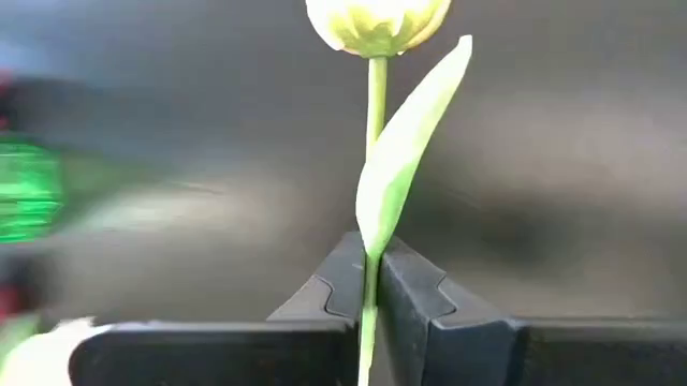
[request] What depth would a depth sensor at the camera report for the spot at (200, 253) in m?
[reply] 0.195 metres
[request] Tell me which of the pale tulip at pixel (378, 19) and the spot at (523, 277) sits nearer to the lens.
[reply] the pale tulip at pixel (378, 19)
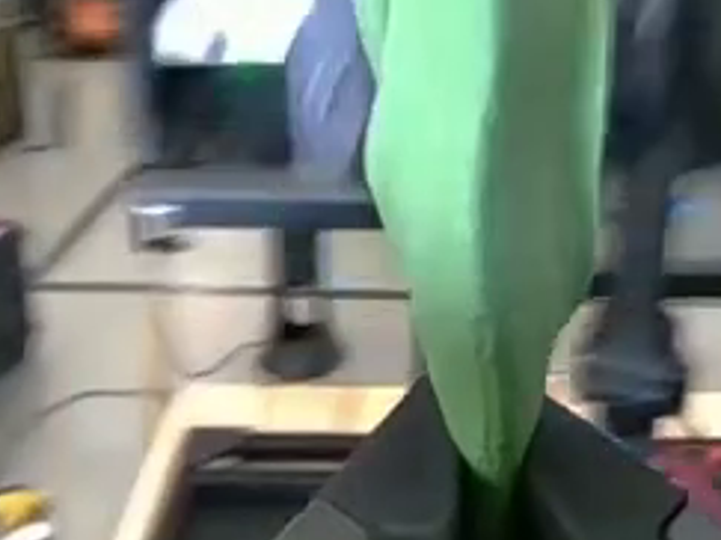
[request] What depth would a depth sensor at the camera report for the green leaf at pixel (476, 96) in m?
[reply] 0.079 metres
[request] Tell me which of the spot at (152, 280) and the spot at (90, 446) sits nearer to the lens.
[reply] the spot at (90, 446)
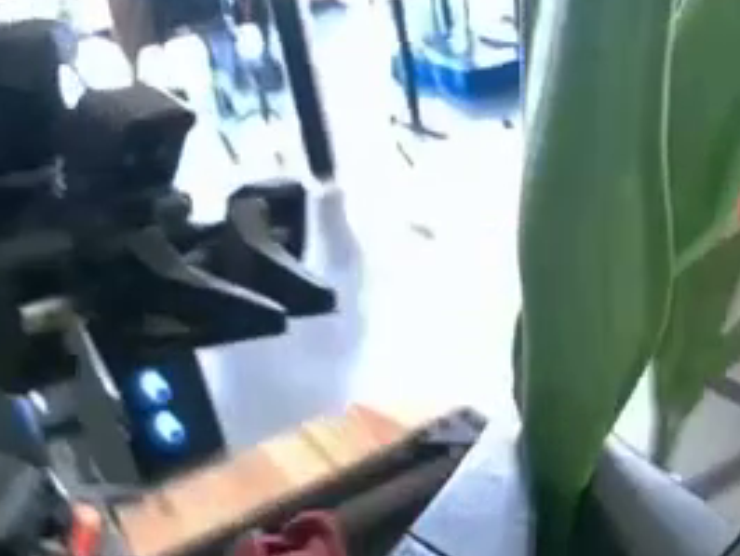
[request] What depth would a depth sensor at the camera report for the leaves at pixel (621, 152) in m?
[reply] 0.083 metres
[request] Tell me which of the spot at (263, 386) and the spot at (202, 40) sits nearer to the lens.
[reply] the spot at (263, 386)
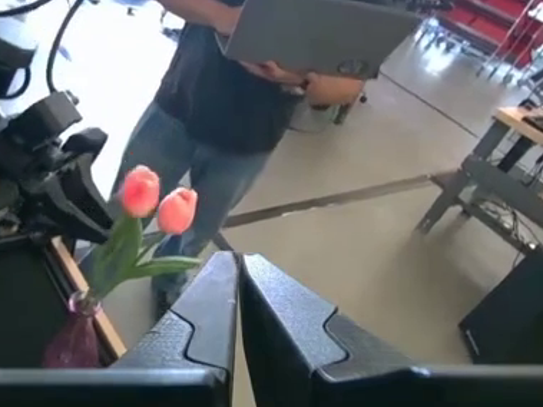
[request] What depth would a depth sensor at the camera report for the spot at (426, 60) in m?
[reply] 5.890 metres
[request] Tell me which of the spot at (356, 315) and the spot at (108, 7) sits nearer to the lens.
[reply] the spot at (356, 315)
